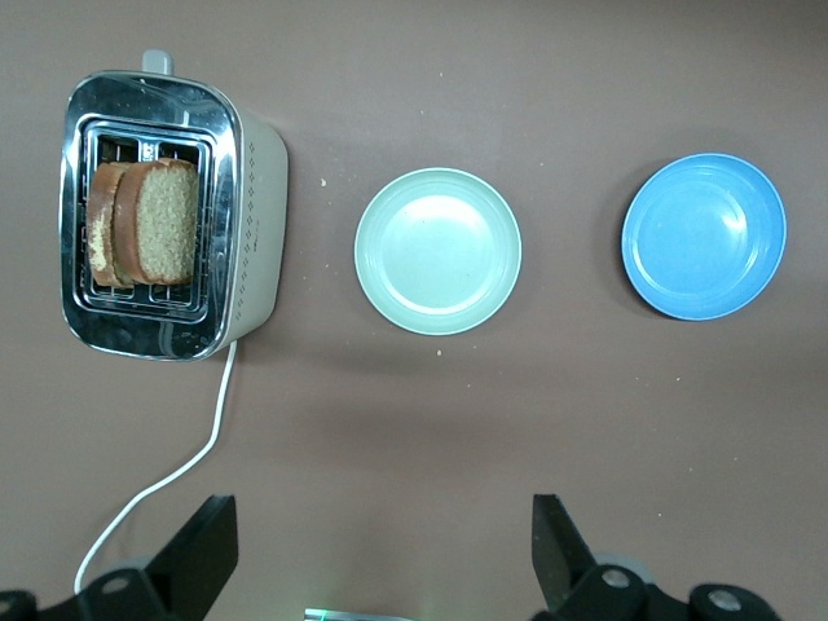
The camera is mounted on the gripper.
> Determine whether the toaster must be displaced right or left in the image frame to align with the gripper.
right
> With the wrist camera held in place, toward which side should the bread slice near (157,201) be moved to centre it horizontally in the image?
right
